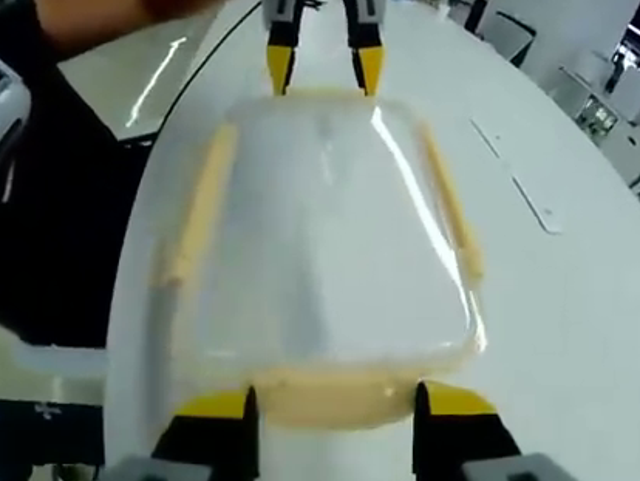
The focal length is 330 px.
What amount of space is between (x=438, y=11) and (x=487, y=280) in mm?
1781

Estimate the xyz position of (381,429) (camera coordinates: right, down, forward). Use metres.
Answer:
(0.049, 0.154, 0.232)

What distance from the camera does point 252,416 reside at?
8.7 centimetres

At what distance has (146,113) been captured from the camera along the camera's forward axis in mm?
1803

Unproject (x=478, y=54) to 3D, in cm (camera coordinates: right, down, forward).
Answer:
(60.9, -73.1, 101.6)

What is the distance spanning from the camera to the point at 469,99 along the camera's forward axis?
666 mm

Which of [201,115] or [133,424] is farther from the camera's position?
[201,115]

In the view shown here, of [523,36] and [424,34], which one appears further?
[523,36]

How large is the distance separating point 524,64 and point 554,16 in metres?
0.598

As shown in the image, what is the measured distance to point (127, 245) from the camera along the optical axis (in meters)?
0.299

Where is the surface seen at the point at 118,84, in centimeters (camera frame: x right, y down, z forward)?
(-162.3, -124.9, 202.6)

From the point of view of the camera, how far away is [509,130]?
61.1 cm

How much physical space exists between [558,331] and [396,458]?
0.854ft

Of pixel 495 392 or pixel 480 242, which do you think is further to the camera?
pixel 480 242

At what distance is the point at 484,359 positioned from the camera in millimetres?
283

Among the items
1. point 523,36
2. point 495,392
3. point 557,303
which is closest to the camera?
point 495,392

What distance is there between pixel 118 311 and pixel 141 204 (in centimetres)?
13.2

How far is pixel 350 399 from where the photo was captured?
11.2cm

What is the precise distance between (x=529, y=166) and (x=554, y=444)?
19.79 inches

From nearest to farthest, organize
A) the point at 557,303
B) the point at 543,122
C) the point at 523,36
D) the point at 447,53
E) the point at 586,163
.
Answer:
the point at 557,303, the point at 586,163, the point at 543,122, the point at 447,53, the point at 523,36

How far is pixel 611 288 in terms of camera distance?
37.6cm

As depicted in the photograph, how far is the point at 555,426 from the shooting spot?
0.238 metres

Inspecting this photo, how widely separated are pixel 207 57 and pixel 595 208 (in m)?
0.884
